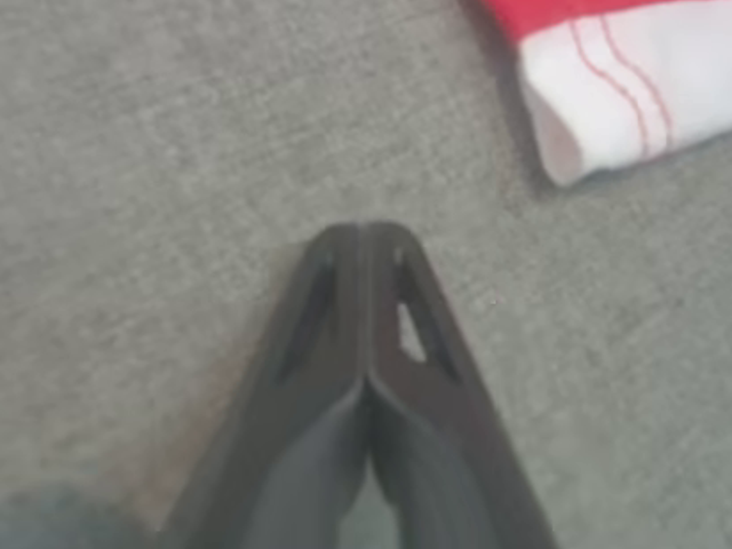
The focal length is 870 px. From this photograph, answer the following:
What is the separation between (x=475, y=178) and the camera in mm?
116

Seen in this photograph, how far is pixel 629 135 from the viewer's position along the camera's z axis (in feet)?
0.382

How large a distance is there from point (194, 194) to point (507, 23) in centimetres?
4.9

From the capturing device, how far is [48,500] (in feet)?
0.290

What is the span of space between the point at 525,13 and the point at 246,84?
4.0 cm

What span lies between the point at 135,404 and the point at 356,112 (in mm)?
43

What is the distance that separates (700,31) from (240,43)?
0.233ft

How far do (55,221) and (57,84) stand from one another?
15mm

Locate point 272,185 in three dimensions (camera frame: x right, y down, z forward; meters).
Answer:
(-0.011, -0.010, 0.103)

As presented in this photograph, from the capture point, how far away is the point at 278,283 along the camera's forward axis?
0.101 metres

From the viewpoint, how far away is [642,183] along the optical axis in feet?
0.427

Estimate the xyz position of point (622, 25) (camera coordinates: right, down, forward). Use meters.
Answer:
(0.037, -0.035, 0.122)

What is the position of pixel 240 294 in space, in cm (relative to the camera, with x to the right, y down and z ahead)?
(-1.4, 0.2, 9.9)

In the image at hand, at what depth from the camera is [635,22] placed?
0.123 metres

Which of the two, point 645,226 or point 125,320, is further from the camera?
point 645,226

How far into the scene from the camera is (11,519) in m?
0.087

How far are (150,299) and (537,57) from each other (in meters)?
0.059

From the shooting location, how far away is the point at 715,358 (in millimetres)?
134

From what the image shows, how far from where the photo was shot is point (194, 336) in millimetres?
96
